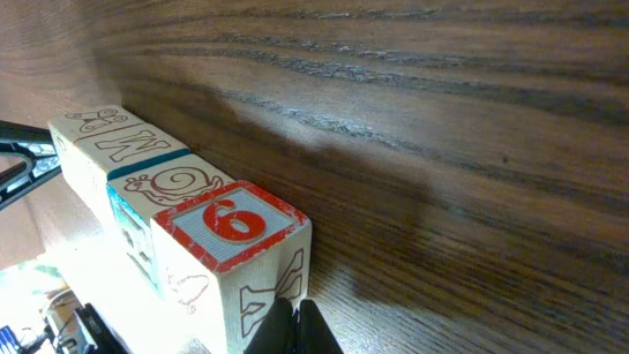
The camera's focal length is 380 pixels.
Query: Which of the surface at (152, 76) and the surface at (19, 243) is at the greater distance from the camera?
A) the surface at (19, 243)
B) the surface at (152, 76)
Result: A)
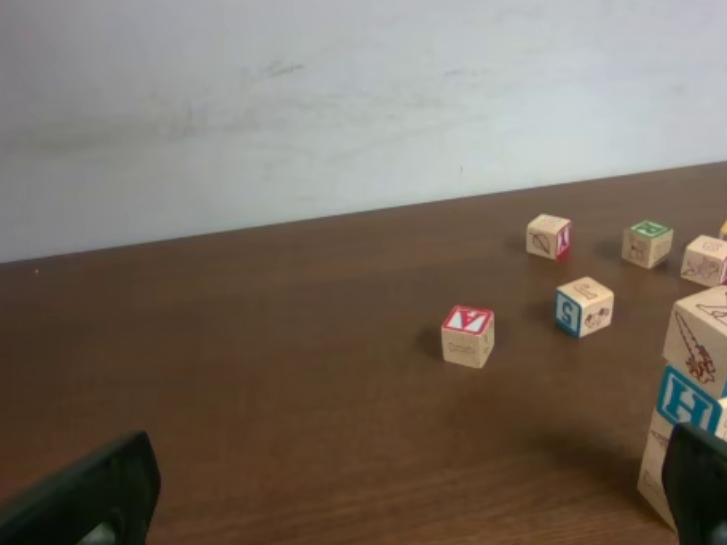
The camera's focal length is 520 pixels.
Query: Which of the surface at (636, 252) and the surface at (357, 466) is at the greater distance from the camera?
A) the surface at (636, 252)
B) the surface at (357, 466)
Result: A)
